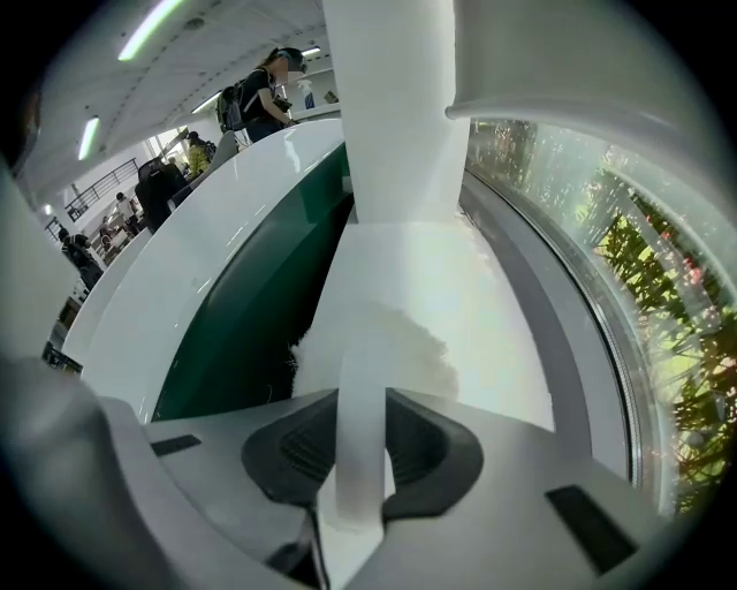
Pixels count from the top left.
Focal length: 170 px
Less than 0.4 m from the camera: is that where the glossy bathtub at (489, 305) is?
yes
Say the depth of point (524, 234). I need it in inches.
Roughly 8.2 in from the viewpoint.
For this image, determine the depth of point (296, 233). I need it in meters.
Looks like 0.265 m.
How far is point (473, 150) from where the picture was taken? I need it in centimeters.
Roughly 38.8 cm.
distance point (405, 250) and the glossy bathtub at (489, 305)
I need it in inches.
That's roughly 6.0 in.
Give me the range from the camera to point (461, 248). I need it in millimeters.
It's roughly 267 mm from the lens.
